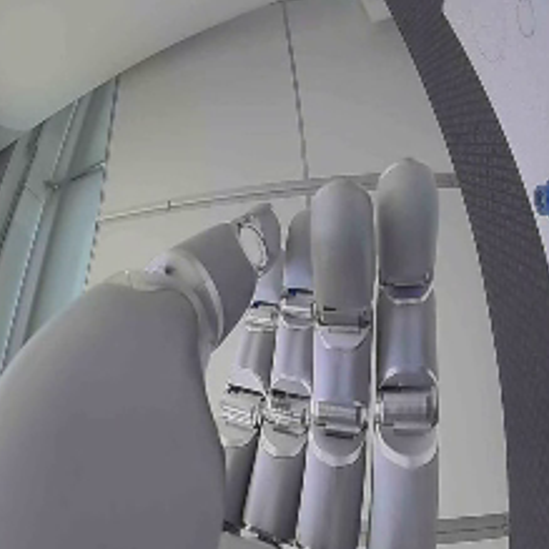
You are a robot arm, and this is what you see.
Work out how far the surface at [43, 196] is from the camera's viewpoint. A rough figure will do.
It's 173 cm away.
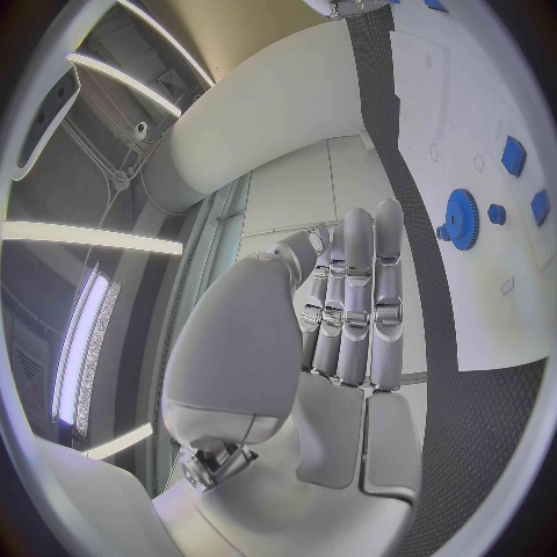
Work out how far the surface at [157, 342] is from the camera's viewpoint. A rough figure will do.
It's 115 cm away.
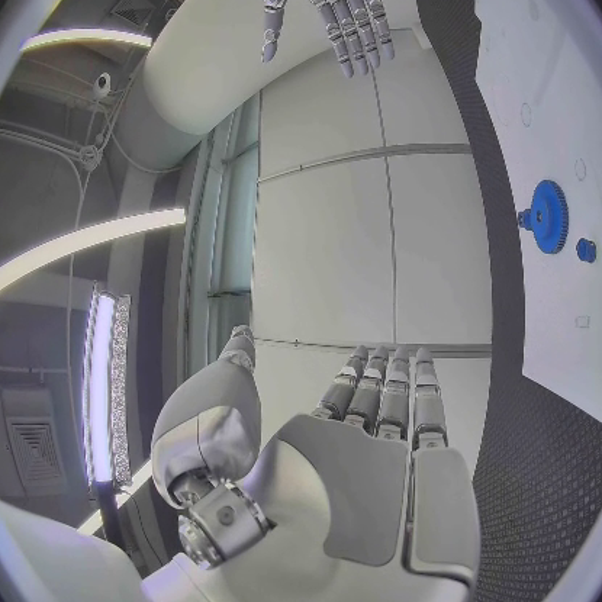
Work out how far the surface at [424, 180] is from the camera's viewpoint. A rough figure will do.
It's 83 cm away.
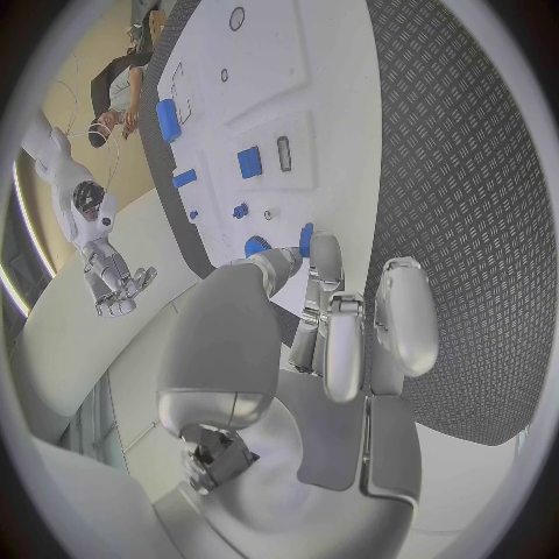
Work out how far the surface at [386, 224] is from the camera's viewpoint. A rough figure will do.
It's 11 cm away.
